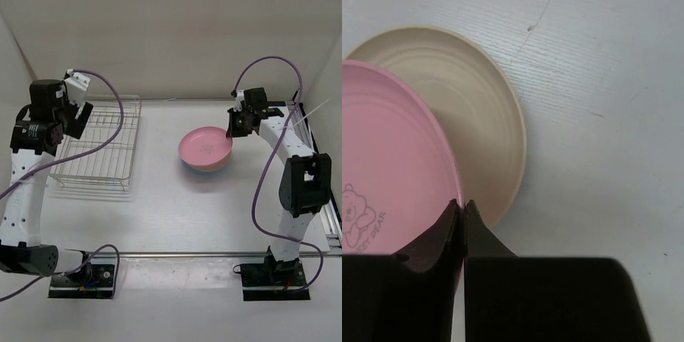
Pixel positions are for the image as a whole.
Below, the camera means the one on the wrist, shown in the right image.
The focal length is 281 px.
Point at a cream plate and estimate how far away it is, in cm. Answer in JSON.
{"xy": [475, 107], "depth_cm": 26.2}
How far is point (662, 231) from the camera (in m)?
0.253
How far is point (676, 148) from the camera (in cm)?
23.9
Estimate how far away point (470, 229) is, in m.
0.101
